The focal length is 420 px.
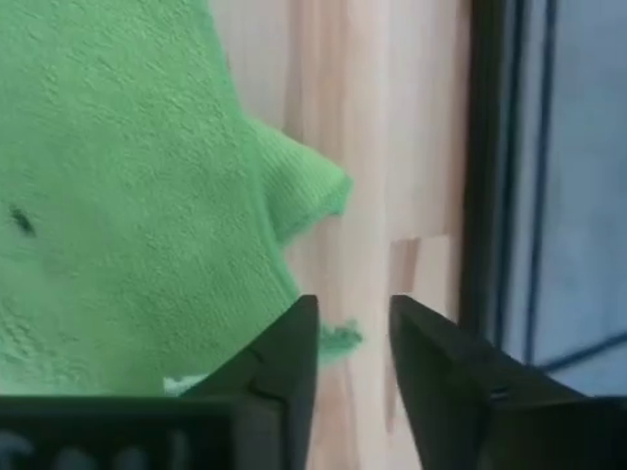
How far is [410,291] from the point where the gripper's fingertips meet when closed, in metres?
0.116

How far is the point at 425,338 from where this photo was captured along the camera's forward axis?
79 mm

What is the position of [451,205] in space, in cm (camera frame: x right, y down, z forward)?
(7.3, -1.5, 22.3)

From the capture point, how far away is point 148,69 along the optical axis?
0.425 ft

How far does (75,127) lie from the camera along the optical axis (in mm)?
123

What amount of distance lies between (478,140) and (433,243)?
58 mm

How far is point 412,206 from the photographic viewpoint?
0.210 m

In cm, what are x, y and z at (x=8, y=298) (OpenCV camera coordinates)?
(-8.5, 1.8, 11.8)

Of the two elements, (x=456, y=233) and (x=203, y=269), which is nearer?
(x=203, y=269)

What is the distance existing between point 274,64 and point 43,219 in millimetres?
98

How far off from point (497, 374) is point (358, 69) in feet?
0.497

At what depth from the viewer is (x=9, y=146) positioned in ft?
0.386

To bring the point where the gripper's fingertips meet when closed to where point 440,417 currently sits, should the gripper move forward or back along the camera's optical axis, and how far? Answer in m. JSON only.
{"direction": "back", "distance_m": 0.036}

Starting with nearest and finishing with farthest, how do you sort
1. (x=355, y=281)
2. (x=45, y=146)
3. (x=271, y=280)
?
(x=45, y=146)
(x=271, y=280)
(x=355, y=281)

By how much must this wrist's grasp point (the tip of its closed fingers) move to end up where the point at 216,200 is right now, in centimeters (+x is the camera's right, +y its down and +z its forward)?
(-4.3, -3.1, 3.2)

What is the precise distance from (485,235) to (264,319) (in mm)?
135

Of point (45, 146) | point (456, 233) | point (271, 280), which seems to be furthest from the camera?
point (456, 233)

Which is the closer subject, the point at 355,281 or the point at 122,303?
the point at 122,303

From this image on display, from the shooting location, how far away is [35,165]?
0.120m

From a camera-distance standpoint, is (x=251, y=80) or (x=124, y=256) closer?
(x=124, y=256)

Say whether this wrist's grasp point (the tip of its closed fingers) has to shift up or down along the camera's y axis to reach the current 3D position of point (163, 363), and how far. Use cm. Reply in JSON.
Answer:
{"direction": "down", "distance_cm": 2.3}

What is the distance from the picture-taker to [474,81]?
21.5 centimetres

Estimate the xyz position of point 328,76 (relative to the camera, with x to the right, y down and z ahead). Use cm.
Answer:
(0.6, -6.6, 17.7)

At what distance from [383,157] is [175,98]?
9.9 cm

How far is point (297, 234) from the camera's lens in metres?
0.164

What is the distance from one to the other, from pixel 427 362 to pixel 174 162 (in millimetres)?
98

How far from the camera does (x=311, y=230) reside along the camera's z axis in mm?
183
